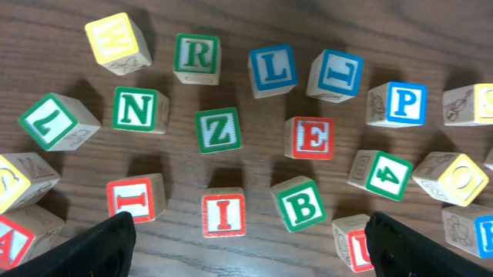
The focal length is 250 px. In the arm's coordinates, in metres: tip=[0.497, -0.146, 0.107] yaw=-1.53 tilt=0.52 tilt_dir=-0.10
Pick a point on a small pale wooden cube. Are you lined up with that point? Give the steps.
Small pale wooden cube: at (29, 177)
Spot straight below the gripper: (237, 193)
Offset right in the picture ~ -0.144 m
Offset up in the picture ~ 0.010 m
Picture right, in the arm's axes = (cos(yaw), sin(yaw)) = (cos(-1.53), sin(-1.53)) = (0.041, -0.999)
Picture up, in the arm's axes = (-sin(yaw), cos(yaw)) = (0.999, 0.041)
Move = offset right * picture right + offset up * picture up = -0.144 * (0.041, -0.999) + 0.010 * (0.999, 0.041) = (0.004, 0.144) m
New position = tip + move = (0.497, -0.146) + (0.004, 0.144) = (0.501, -0.002) m
Length of the move = sqrt(0.004**2 + 0.144**2) = 0.144 m
Lined up (within 0.02 m)? 0.144 >= 0.02, so no
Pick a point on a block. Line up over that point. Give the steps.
Block: at (117, 41)
Spot straight below the gripper: (237, 193)
Offset right in the picture ~ -0.086 m
Offset up in the picture ~ 0.106 m
Picture right, in the arm's axes = (cos(yaw), sin(yaw)) = (cos(-1.53), sin(-1.53)) = (0.041, -0.999)
Picture up, in the arm's axes = (-sin(yaw), cos(yaw)) = (0.999, 0.041)
Move = offset right * picture right + offset up * picture up = -0.086 * (0.041, -0.999) + 0.106 * (0.999, 0.041) = (0.102, 0.090) m
New position = tip + move = (0.497, -0.146) + (0.102, 0.090) = (0.599, -0.056) m
Length of the move = sqrt(0.102**2 + 0.090**2) = 0.136 m
Lined up before moving (within 0.02 m)? 0.136 >= 0.02, so no
